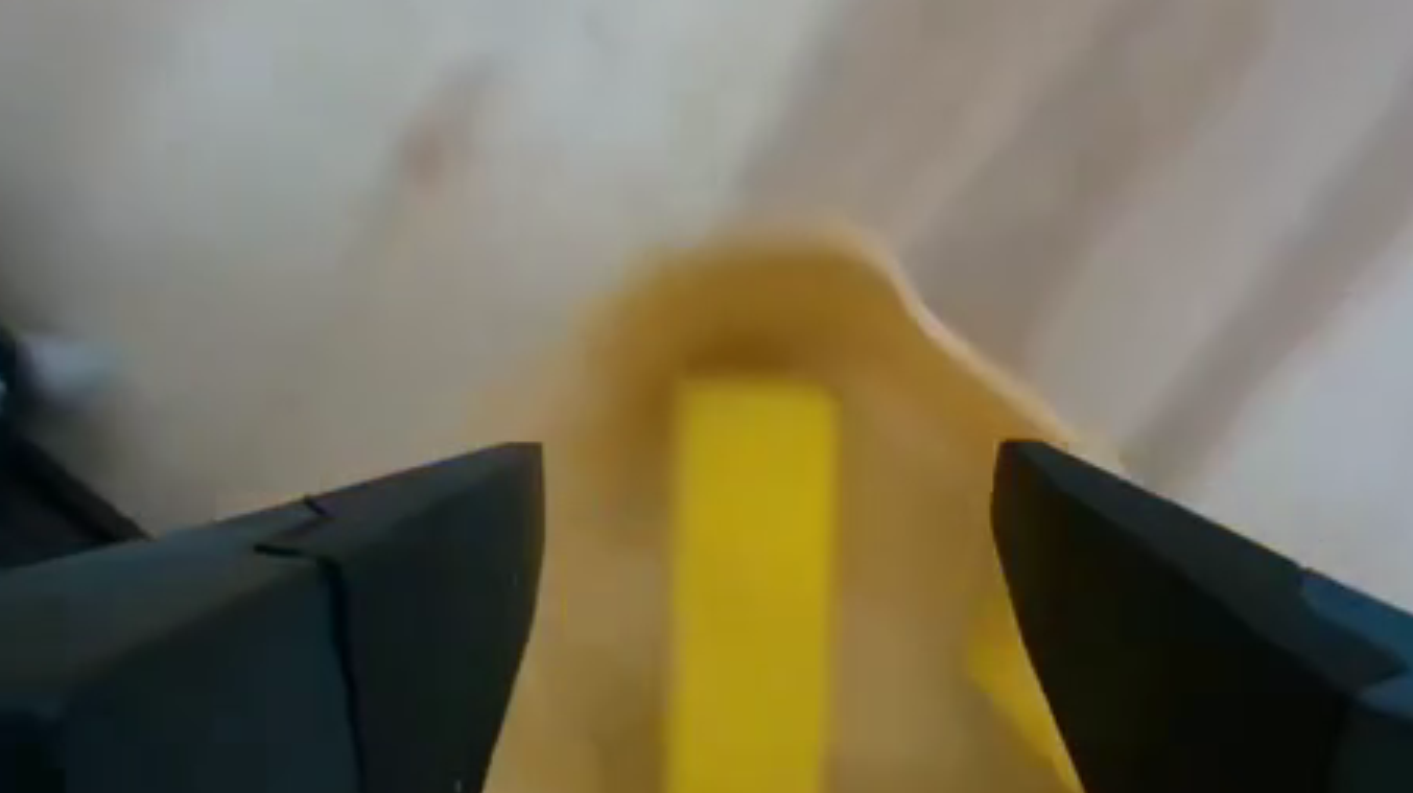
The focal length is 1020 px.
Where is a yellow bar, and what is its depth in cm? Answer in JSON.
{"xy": [756, 603], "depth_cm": 16.4}
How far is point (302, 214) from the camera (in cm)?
19.0
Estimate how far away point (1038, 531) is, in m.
0.094
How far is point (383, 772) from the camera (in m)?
0.063
